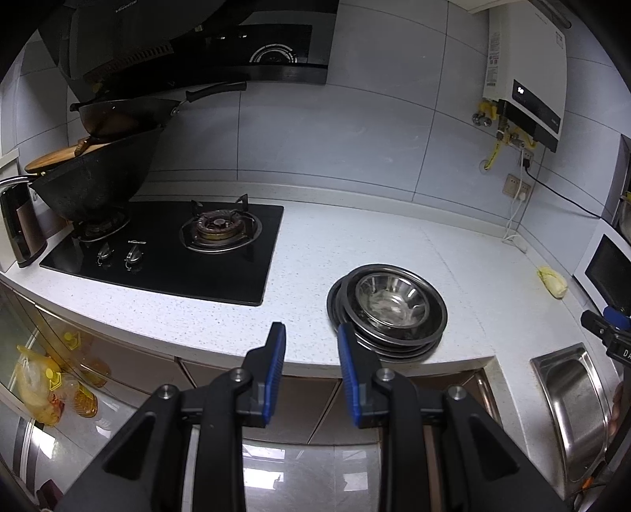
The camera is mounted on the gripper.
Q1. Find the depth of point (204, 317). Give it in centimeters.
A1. 34.9 centimeters

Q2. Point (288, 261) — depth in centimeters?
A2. 49.6 centimeters

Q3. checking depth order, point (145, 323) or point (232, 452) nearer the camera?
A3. Point (232, 452)

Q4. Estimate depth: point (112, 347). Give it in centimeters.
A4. 32.5 centimeters

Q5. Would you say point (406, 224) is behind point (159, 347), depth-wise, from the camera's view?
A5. Yes

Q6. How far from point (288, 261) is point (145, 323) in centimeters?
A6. 30.3 centimeters

